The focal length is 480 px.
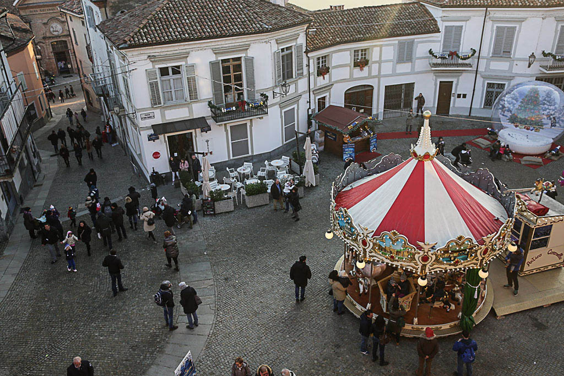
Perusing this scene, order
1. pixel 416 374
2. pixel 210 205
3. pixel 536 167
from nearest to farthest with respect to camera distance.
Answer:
pixel 416 374 < pixel 210 205 < pixel 536 167

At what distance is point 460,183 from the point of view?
520 inches

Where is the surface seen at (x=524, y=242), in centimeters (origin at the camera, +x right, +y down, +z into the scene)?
(717, 160, 1413)

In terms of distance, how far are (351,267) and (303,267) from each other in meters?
2.11

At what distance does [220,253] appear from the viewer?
54.9ft

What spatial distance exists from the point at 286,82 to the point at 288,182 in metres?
6.26

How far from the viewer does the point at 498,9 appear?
26266 millimetres

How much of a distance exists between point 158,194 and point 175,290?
7486 millimetres

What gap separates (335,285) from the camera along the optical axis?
1299cm

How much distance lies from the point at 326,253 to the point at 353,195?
306 cm

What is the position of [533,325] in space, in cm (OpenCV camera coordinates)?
(684, 372, 1301)

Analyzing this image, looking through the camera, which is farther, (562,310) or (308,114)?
(308,114)

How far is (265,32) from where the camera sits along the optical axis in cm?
2122

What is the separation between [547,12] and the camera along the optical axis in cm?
2558

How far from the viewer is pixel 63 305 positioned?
14.3m

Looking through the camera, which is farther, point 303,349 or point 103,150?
point 103,150

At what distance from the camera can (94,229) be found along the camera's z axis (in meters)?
18.7

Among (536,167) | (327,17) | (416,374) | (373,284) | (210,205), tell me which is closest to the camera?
(416,374)

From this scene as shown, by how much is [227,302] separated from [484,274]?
7.20 meters

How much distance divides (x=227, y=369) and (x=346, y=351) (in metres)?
3.06

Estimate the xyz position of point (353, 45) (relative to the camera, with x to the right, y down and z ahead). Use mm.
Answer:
(4026, -8036, 27000)

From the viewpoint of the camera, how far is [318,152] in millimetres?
25344

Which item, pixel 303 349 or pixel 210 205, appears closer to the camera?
pixel 303 349
